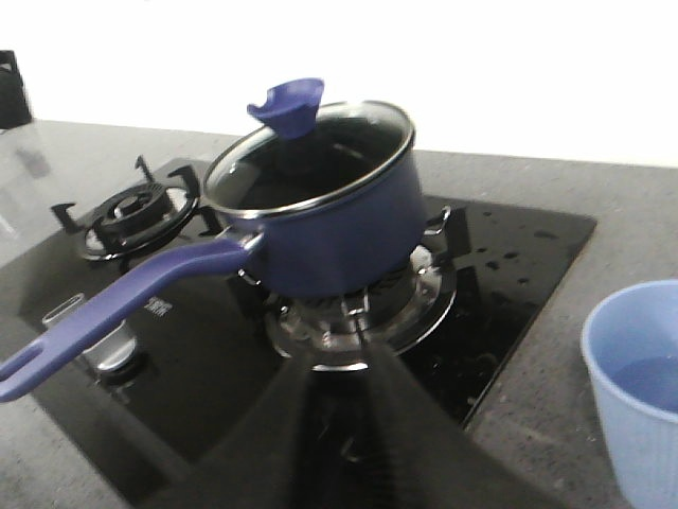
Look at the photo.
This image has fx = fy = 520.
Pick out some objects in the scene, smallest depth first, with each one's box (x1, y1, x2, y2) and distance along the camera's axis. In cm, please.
- light blue plastic container: [582, 280, 678, 509]; 26.8 cm
- blue saucepan: [0, 78, 426, 401]; 33.0 cm
- black gas stove: [0, 159, 595, 507]; 43.8 cm

